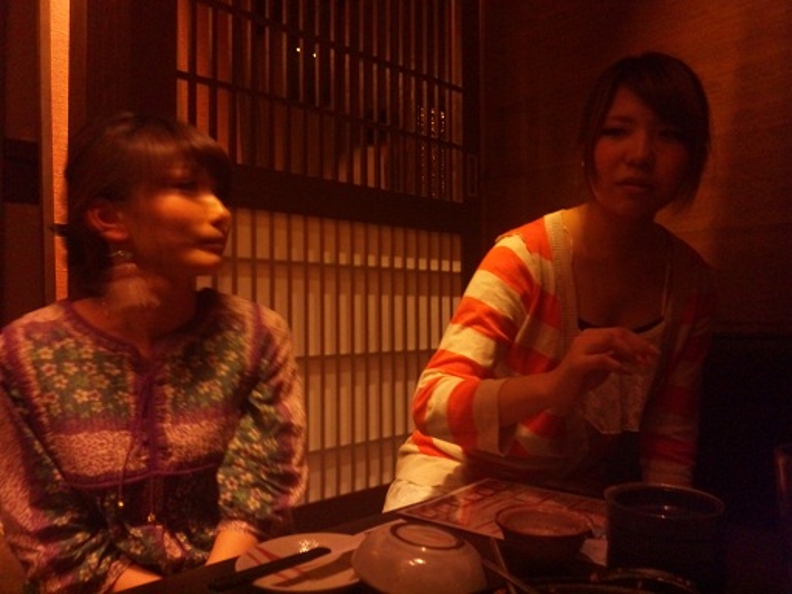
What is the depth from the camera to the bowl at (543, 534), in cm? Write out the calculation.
Edges: (500, 530), (592, 530)
True span across the view ≈ 9.1 cm
Span in the image = 592 - 500 = 92 px
Focal length ≈ 660 px
Distance = focal length × true span / span in the image = 660 × 9.1 / 92 = 65.3 cm
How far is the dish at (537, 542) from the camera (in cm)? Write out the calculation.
Edges: (499, 528), (591, 529)
True span across the view ≈ 9.1 cm
Span in the image = √((591 - 499)² + (529 - 528)²) = 92 px
Distance = focal length × true span / span in the image = 660 × 9.1 / 92 = 65.3 cm
